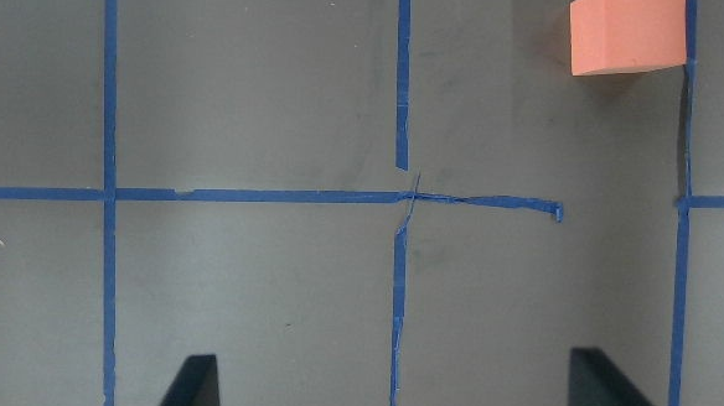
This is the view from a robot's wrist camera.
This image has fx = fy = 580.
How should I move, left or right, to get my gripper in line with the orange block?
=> Right
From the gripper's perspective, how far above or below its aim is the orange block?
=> Up: 5.0 inches
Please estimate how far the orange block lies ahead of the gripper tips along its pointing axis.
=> 10.9 inches
